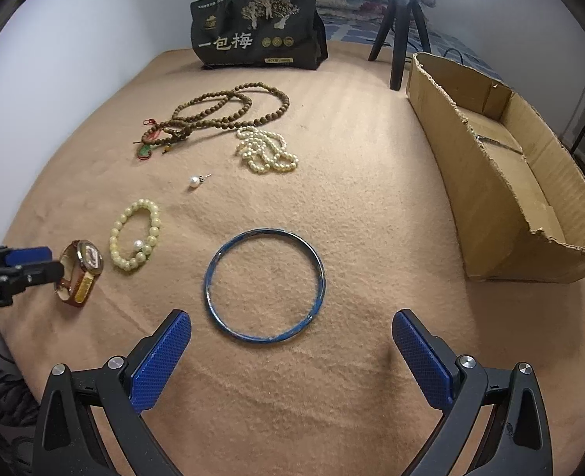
Am I right that point column 301, row 315 is closer to the camera than point column 283, row 35, or not? Return a boolean.
Answer:
true
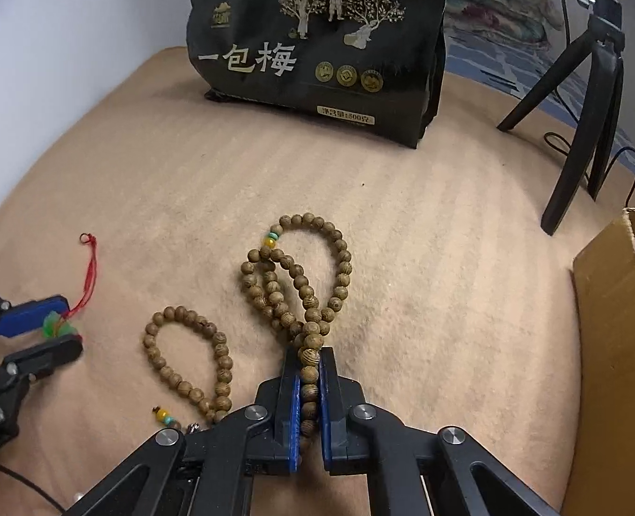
Am I right that point column 332, row 326 is closer to the camera than point column 315, row 366, or not? Return a boolean.
Answer:
false
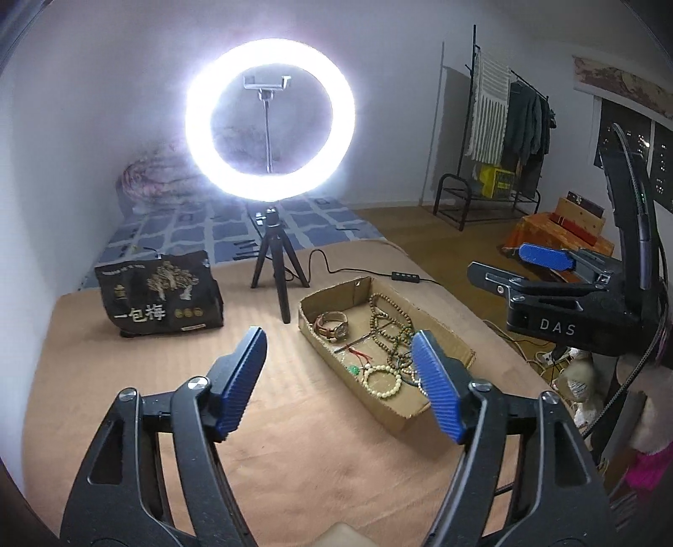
Am I right that point column 527, row 325 is closer to the camera than point column 478, row 339, or not? Return a boolean.
Answer:
true
